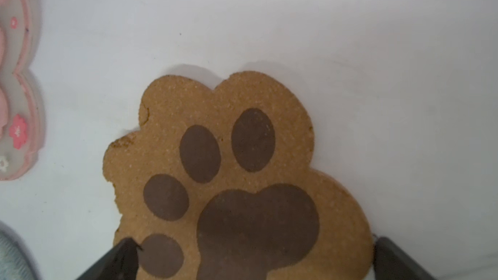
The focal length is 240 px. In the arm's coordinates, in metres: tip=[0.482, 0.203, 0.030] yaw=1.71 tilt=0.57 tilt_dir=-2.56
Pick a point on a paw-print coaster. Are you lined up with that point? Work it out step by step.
Paw-print coaster: at (237, 194)
Spot straight below the gripper: (255, 239)
Error right in the picture ~ -0.009 m
Error up in the picture ~ 0.017 m
Picture right, in the arm's axes = (cos(yaw), sin(yaw)) = (cos(1.71), sin(1.71)) = (-0.139, 0.990)
Picture up, in the arm's axes = (-sin(yaw), cos(yaw)) = (-0.990, -0.139)
Move = error right * picture right + error up * picture up = -0.009 * (-0.139, 0.990) + 0.017 * (-0.990, -0.139) = (-0.016, -0.011) m
Goal = tip + move = (0.482, 0.203) + (-0.016, -0.011) = (0.466, 0.192) m
Length of the move = sqrt((-0.016)**2 + (-0.011)**2) = 0.019 m
Lined up (within 0.02 m)? 0.019 < 0.02, so yes
